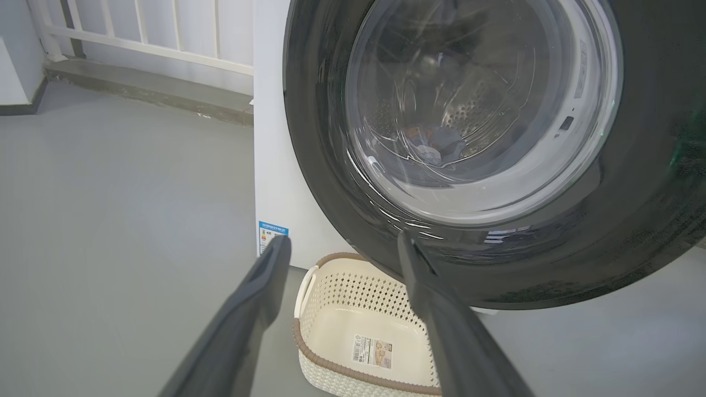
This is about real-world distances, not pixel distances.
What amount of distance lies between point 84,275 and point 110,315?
0.124 meters

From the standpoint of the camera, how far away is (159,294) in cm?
52.6

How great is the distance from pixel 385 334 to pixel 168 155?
3.039ft

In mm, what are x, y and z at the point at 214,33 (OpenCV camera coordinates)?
(-562, -664, 1089)

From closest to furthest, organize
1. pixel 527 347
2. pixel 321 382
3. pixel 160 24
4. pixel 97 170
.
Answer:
1. pixel 321 382
2. pixel 527 347
3. pixel 97 170
4. pixel 160 24

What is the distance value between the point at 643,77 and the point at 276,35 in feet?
1.545

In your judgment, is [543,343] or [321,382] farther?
[543,343]

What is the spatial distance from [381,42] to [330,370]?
45.3cm

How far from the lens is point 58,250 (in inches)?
21.79

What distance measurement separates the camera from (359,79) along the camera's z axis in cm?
39.6

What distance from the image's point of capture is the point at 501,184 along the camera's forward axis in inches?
17.63

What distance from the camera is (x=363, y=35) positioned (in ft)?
1.185

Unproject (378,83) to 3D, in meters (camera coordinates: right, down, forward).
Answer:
(0.044, -0.167, 0.406)

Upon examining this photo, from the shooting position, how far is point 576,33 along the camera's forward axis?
0.324 m

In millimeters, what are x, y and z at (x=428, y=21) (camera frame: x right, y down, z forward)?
(106, -232, 353)

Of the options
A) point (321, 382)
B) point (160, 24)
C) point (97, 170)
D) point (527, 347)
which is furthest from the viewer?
point (160, 24)

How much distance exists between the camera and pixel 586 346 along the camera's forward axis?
604 mm

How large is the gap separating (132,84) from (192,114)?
29.3cm

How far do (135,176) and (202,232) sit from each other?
34.2cm

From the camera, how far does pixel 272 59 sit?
40.0 centimetres

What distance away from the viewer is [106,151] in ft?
2.918

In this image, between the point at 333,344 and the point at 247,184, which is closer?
the point at 333,344

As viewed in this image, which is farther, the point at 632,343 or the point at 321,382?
the point at 632,343
